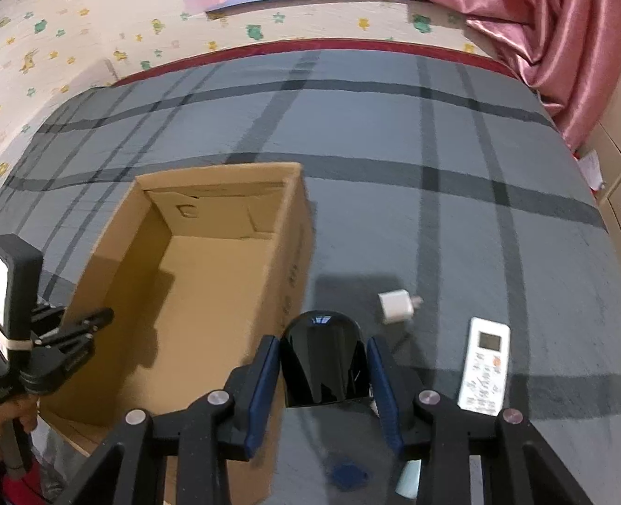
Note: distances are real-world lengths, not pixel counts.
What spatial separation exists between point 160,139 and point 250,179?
456 mm

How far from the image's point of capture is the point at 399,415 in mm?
66

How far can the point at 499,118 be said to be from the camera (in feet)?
1.56

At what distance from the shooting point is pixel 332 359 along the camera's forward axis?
0.342ft

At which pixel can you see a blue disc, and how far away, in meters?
[348,475], 0.196 meters

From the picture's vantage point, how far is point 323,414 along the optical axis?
0.776 feet

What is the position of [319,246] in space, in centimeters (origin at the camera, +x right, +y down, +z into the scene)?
(1.1, -0.7, 34.5)

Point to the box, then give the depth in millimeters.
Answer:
(218, 272), 339 millimeters

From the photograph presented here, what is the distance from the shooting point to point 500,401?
20.0cm

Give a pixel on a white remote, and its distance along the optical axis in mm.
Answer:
(485, 365), 225 mm

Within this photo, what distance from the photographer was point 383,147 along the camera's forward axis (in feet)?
1.44

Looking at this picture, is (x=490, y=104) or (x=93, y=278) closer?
(x=93, y=278)

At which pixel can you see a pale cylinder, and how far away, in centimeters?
[408,481], 17.7 centimeters

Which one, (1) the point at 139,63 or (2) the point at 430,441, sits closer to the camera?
(2) the point at 430,441

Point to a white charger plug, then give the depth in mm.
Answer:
[394, 306], 270 mm

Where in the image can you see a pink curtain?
(515, 16)

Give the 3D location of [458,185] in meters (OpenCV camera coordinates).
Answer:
(0.217, -0.103, 0.377)

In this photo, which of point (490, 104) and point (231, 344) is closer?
point (231, 344)

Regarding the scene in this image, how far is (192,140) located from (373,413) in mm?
574

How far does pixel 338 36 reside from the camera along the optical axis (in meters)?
0.94

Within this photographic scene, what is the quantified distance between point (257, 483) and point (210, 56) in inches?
57.84

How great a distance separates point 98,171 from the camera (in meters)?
0.55

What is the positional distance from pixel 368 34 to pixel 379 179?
3.101ft
